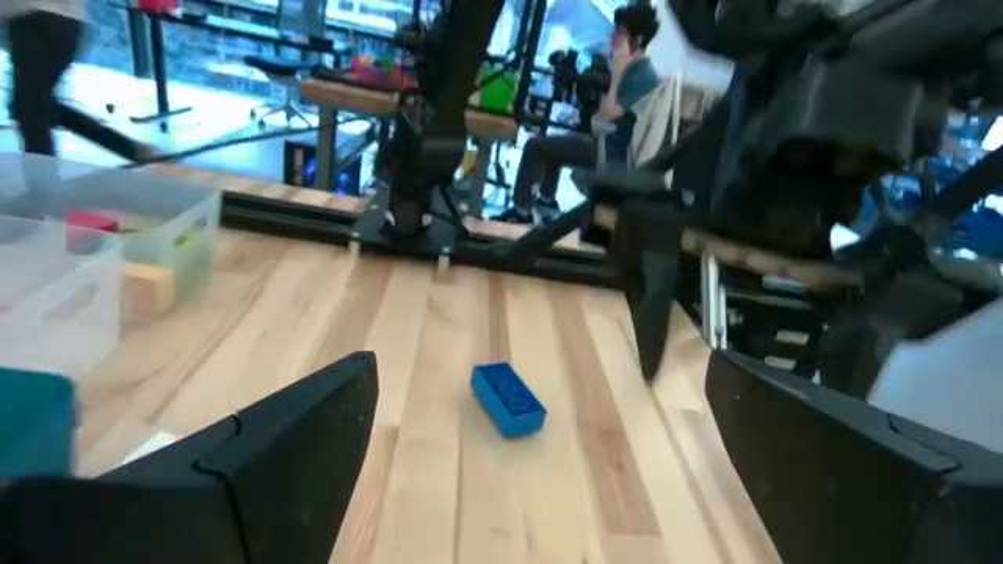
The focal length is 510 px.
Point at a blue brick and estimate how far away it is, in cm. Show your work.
Pixel: (513, 408)
Endpoints: (483, 365), (531, 433)
Size in pixels = sqrt((531 - 483)**2 + (433 - 365)**2) = 83 px
True size ~ 6.6 cm
Depth = focal length * true size / size in pixels = 510 * 6.6 / 83 = 40.6 cm
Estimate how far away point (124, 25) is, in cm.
400.1
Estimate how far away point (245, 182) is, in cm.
75.4
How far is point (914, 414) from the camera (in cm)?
221.6
